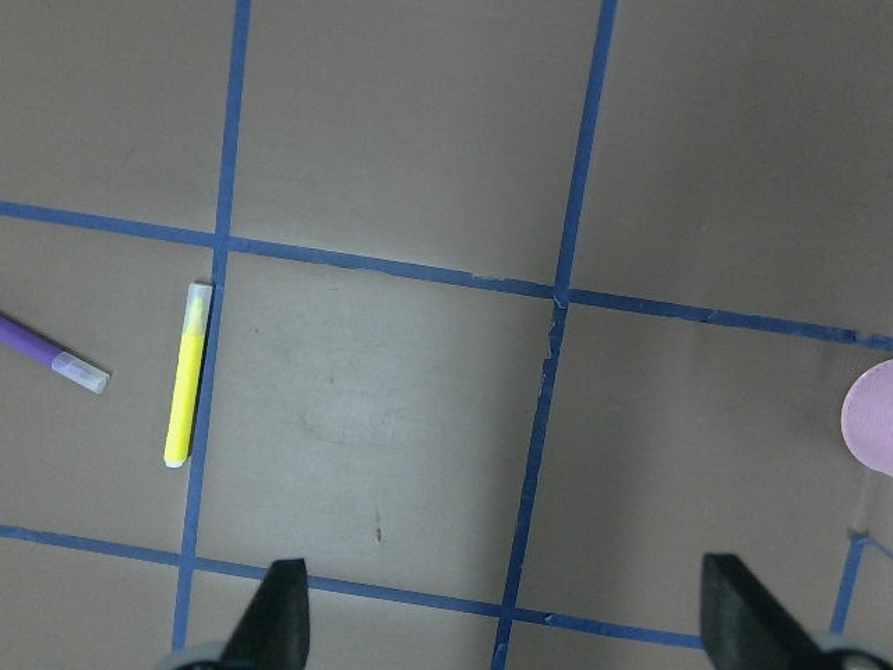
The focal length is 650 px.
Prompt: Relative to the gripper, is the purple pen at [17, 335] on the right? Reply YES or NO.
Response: NO

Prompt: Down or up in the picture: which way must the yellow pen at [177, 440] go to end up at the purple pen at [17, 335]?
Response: up

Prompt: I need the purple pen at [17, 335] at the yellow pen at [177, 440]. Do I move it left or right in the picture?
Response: right

